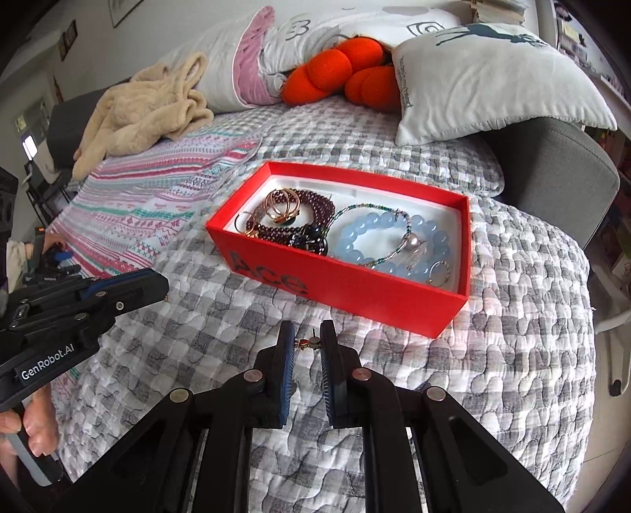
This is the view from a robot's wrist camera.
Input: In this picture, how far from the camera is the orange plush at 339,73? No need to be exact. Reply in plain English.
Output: Close to 478 mm.
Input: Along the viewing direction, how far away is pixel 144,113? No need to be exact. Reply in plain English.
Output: 644 mm, roughly.
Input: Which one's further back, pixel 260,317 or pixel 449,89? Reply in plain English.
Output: Pixel 449,89 is more distant.
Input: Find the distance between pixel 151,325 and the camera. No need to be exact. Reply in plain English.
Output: Around 183 mm.
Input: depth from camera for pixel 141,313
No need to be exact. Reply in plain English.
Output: The camera is 194 mm from pixel 141,313.
